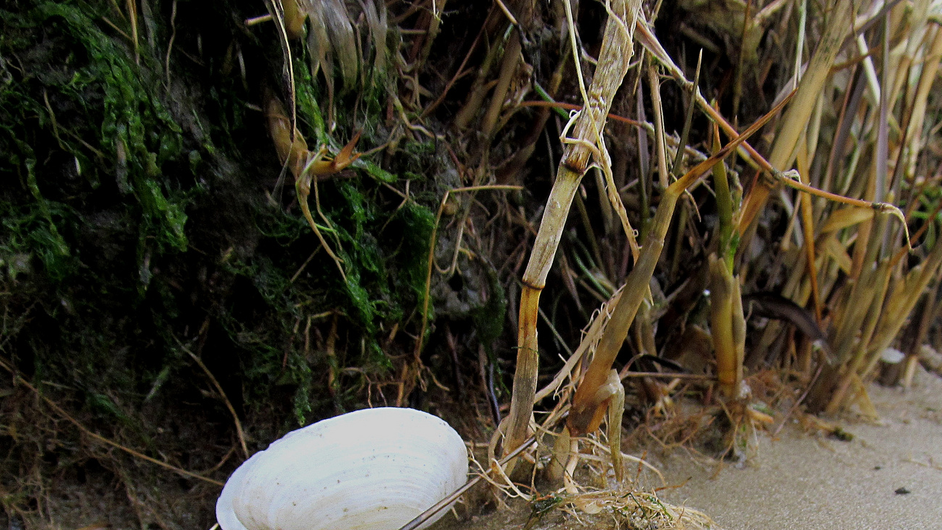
**If I'm looking through this camera, how far away is the white clam shell?
a) 146 millimetres
b) 267 millimetres**
b

**please estimate depth for the broken reed piece seen at x=628, y=308
a) 1131 millimetres
b) 2444 millimetres
c) 242 millimetres
d) 523 millimetres**
c

**The spot at x=68, y=466 vs the spot at x=880, y=319: is the first one farther from the camera?
a) Yes
b) No**
b

**Please report the distance between the lens and the spot at x=210, y=453.
a) 162 millimetres
b) 88 millimetres
c) 298 millimetres
d) 548 millimetres**
c

**Find the distance between the spot at x=210, y=453 and the broken reed piece seen at x=628, y=308.
a) 170 millimetres
b) 251 millimetres**
a

**What depth would a depth sensor at the camera report for the spot at x=725, y=439?
a) 452 millimetres
b) 317 millimetres
c) 645 millimetres**
b

**The white clam shell seen at x=343, y=483 to the spot at x=725, y=439, how far?
a) 87 millimetres
b) 277 millimetres
c) 155 millimetres**
c

**Can you estimate how far the spot at x=68, y=466 is from the spot at x=880, y=319?
a) 629 millimetres
b) 344 millimetres**
b

